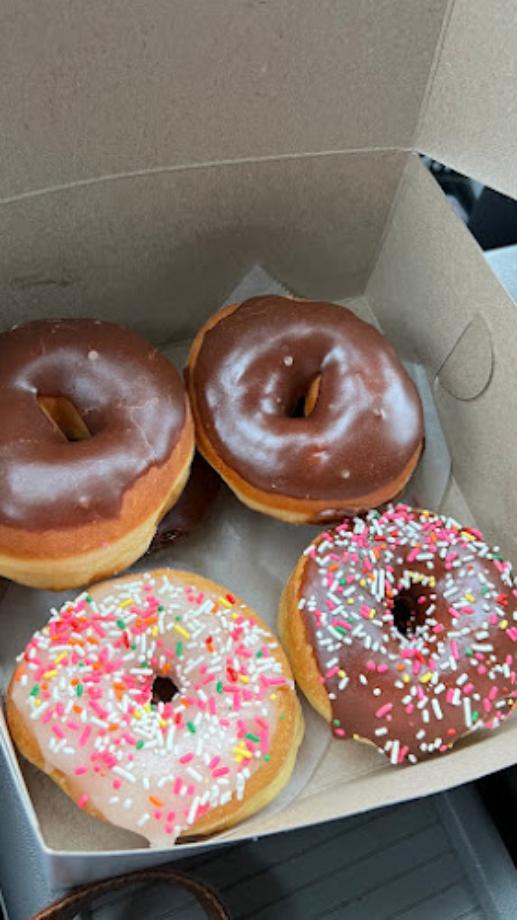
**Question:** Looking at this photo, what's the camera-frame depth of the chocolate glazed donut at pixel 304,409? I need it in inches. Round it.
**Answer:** 22 inches

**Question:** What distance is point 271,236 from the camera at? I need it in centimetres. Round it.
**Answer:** 57 centimetres

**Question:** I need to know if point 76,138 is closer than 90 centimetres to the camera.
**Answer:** yes

